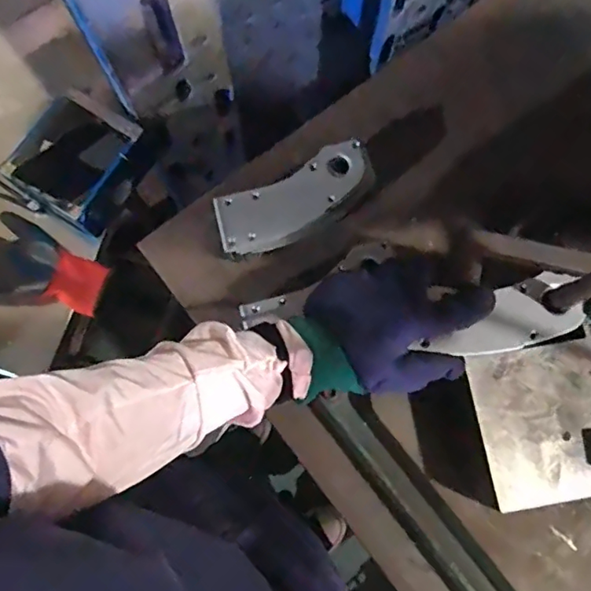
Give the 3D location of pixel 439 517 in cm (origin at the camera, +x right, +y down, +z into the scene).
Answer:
(14.5, 22.3, 53.7)

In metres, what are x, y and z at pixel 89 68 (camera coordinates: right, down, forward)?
(-0.306, -0.336, 0.794)

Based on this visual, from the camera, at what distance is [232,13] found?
0.806 metres

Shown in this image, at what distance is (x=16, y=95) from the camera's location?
76.8 cm

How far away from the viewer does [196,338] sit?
1.418 ft

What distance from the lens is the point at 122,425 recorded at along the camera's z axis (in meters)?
0.351

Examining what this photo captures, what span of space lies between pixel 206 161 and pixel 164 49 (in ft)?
0.883

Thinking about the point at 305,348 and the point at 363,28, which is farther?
the point at 363,28

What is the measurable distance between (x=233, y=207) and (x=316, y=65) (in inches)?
23.67

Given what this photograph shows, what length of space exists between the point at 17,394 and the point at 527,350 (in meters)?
0.395

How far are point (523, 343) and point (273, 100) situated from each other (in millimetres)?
785

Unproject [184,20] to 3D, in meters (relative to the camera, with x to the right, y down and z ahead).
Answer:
(-0.123, -0.305, 0.594)

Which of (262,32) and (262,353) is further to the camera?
(262,32)

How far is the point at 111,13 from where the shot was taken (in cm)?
54.7

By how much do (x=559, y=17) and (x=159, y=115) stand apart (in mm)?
532

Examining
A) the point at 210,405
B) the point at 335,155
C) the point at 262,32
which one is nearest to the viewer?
the point at 210,405

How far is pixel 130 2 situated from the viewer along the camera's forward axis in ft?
1.774

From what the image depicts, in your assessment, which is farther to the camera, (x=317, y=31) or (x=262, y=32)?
(x=317, y=31)

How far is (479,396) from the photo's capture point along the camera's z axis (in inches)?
17.93

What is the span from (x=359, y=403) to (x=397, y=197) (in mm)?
260

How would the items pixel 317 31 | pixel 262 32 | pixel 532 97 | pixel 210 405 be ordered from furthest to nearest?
pixel 317 31, pixel 262 32, pixel 532 97, pixel 210 405

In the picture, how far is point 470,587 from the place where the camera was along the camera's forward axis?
0.528m

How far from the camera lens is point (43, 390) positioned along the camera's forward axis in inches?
13.00
